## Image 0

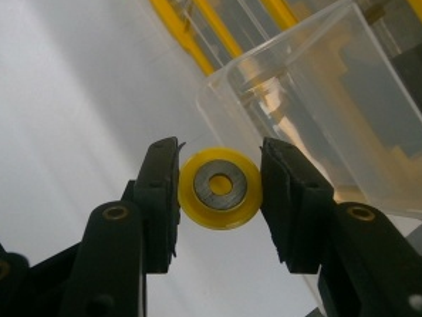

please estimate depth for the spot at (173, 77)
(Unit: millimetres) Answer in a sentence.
It's roughly 416 mm from the lens.
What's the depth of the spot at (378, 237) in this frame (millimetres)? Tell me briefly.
Roughly 64 mm from the viewpoint.
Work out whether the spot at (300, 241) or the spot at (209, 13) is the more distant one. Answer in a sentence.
The spot at (209, 13) is farther.
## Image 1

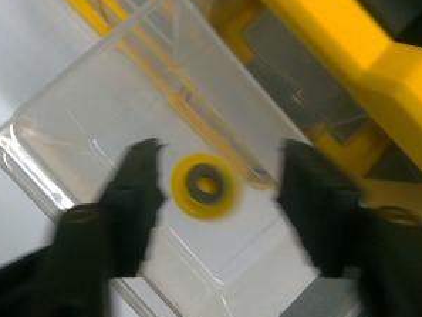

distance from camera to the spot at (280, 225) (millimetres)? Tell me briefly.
About 406 mm.
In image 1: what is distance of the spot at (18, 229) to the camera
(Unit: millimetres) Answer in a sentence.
I'd say 359 mm.
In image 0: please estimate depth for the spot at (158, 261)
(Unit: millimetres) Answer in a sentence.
It's roughly 77 mm from the lens.
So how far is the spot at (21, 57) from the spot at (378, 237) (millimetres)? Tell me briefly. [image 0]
Around 448 mm, point to point.
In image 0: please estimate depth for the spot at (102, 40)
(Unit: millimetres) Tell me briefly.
Around 403 mm.
